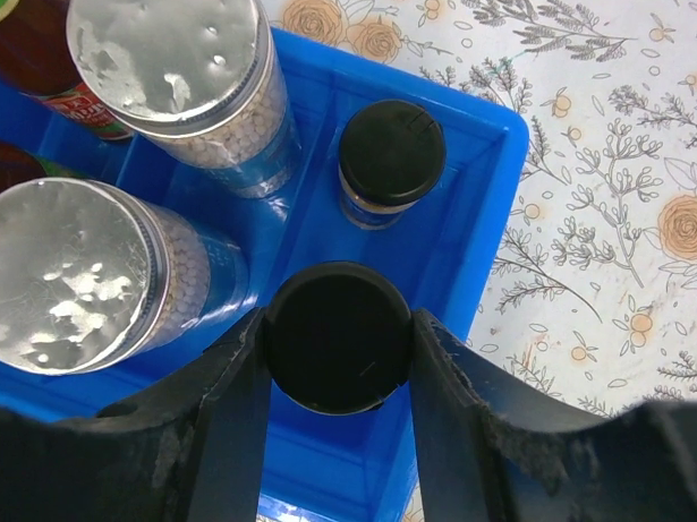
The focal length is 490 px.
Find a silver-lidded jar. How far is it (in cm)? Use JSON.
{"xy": [93, 273], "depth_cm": 13.8}
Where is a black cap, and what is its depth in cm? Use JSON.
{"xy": [337, 328], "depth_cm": 13.2}
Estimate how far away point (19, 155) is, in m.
0.20
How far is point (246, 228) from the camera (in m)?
0.29
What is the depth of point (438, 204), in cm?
29.0
